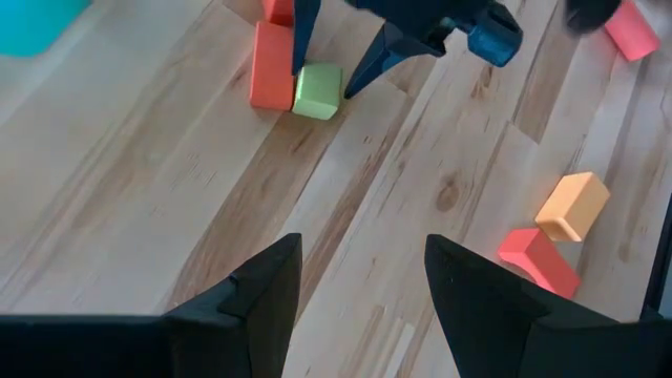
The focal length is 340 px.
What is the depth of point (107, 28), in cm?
22.8
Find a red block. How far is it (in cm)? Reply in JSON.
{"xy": [528, 251], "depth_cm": 27.0}
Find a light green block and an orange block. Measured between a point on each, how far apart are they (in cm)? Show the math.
Light green block: pixel (320, 75), depth ≈ 23.9 cm
Orange block: pixel (271, 88), depth ≈ 24.1 cm
Gap across the image ≈ 3.6 cm
Depth gap = 24.1 - 23.9 = 0.2 cm
Distance = √(gap across the image² + depth gap²) = √(3.6² + 0.2²) = 3.6 cm
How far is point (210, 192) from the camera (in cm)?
22.8
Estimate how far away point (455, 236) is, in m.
0.282
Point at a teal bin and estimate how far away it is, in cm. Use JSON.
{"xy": [36, 20], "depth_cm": 19.5}
